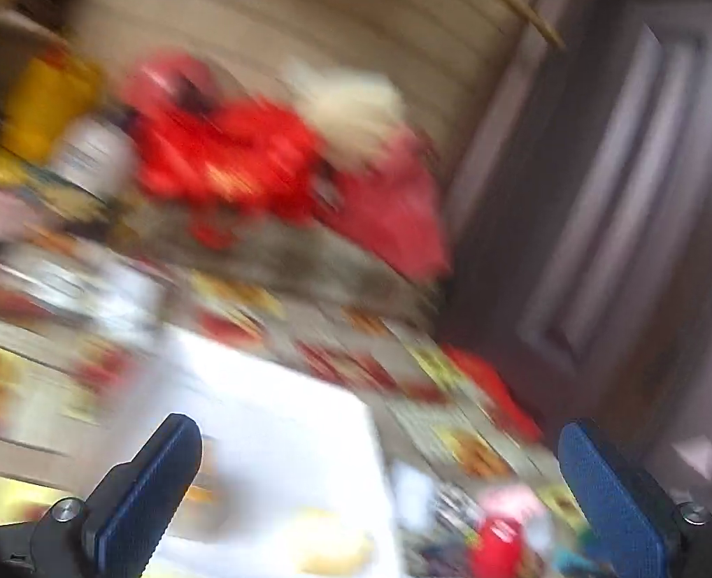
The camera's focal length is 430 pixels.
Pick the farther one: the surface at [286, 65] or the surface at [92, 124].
surface at [286, 65]
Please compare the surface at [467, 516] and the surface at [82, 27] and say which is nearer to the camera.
surface at [467, 516]
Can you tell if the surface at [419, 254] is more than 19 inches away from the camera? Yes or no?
Yes.
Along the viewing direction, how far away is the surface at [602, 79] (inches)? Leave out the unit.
40.8
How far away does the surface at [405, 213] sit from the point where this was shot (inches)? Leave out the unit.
39.5
